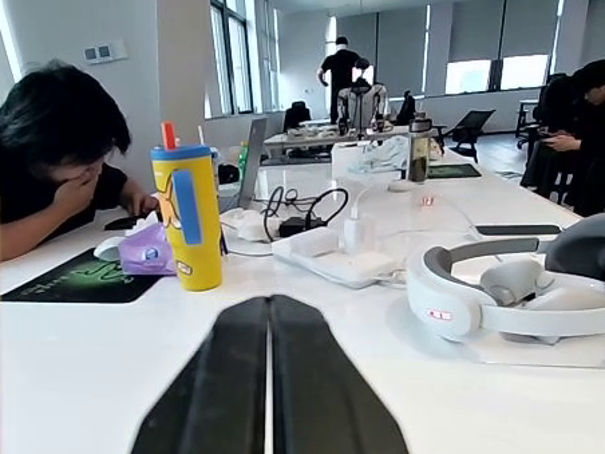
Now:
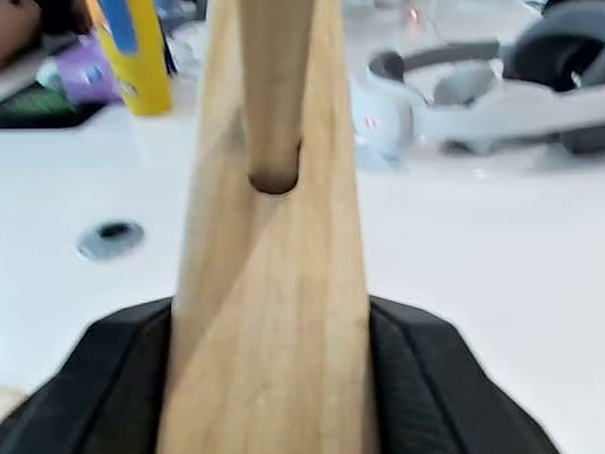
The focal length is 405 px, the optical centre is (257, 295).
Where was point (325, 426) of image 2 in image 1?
out of view
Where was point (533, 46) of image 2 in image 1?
[574, 244]
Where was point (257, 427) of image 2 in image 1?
out of view
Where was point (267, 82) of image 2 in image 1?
moved
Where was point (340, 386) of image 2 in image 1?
out of view
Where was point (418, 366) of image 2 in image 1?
on the gripper
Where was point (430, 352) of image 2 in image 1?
on the gripper
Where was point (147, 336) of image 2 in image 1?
on the gripper
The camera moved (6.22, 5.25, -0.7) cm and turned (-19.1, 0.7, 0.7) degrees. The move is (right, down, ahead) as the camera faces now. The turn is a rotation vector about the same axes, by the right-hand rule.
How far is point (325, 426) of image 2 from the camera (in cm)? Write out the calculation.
Same point in image 1: out of view, so can't triangulate
Estimated depth: about 7.2 cm
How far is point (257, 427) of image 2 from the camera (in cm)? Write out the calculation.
Same point in image 1: out of view, so can't triangulate
Estimated depth: about 7.2 cm
